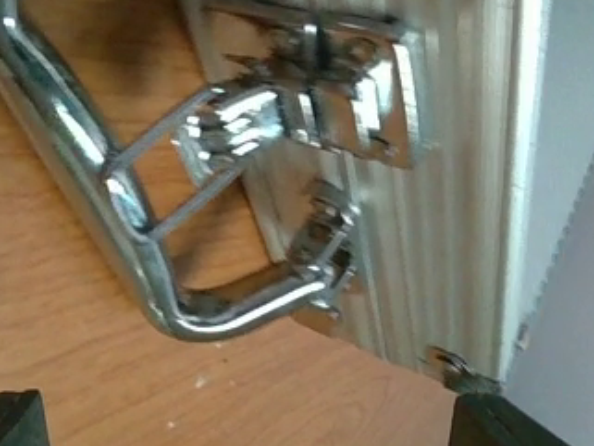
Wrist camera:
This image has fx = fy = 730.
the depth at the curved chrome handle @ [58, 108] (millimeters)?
97 millimeters
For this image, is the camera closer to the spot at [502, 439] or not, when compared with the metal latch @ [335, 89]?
yes
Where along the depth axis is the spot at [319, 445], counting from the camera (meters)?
0.278 meters
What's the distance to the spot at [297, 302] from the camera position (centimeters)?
15.4 centimeters
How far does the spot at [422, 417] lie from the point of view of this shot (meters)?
0.434 meters
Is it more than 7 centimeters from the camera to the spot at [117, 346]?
yes
